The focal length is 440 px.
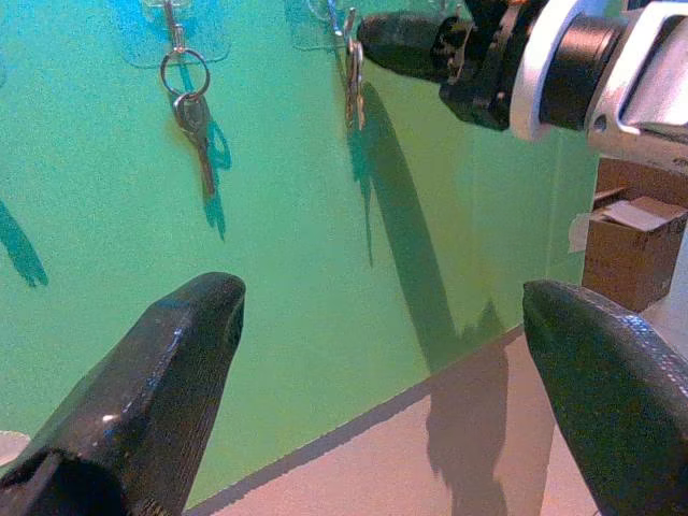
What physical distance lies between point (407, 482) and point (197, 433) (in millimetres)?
436

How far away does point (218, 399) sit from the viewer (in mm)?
90

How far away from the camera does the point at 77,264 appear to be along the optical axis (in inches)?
8.28

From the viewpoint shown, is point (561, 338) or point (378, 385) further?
point (378, 385)

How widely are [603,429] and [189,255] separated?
21.3cm

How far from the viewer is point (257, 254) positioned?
0.261 metres

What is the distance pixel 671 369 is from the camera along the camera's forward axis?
0.064m

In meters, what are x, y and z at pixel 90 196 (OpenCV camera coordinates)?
(-0.121, -0.029, 0.205)

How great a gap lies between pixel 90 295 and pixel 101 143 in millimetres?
75

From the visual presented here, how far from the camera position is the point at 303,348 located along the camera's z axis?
305mm

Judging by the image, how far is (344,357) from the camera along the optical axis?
331 millimetres

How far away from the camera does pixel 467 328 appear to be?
0.412 meters

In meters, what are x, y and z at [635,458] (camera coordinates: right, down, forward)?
(0.043, 0.030, 0.066)

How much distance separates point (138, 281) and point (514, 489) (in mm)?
591

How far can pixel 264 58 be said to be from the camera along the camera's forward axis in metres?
0.231

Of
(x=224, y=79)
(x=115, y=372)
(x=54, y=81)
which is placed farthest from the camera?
(x=224, y=79)

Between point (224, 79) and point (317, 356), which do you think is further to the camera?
point (317, 356)
